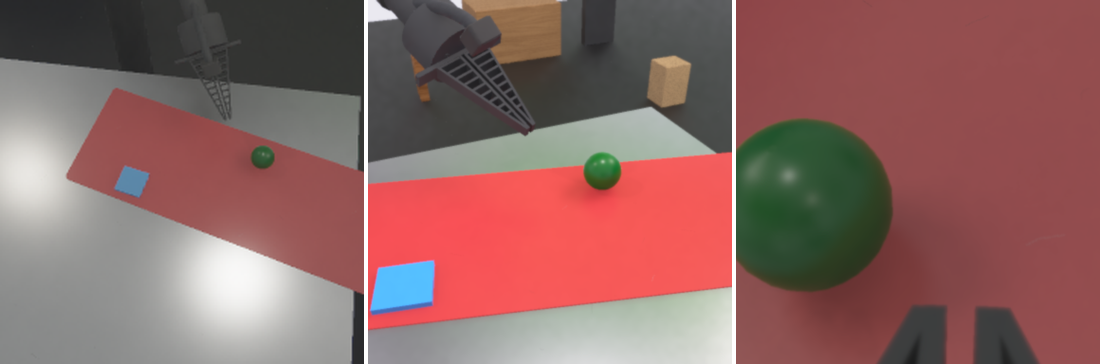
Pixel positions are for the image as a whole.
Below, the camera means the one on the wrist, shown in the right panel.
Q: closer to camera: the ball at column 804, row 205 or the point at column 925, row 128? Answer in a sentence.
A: Of the ball at column 804, row 205 and the point at column 925, row 128, the lower depth value goes to the ball at column 804, row 205.
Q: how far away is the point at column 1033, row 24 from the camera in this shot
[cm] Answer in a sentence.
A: The point at column 1033, row 24 appears at a camera distance of 23.1 cm.
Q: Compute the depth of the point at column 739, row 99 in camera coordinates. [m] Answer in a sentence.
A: From where the picture was taken, the point at column 739, row 99 is about 0.242 m away.
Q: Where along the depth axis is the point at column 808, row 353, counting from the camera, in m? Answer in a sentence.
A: The distance between the lens and the point at column 808, row 353 is 0.175 m.
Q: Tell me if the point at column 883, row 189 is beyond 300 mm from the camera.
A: no
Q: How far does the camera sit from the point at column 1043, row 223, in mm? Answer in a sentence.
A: From the lens, the point at column 1043, row 223 is about 182 mm away.
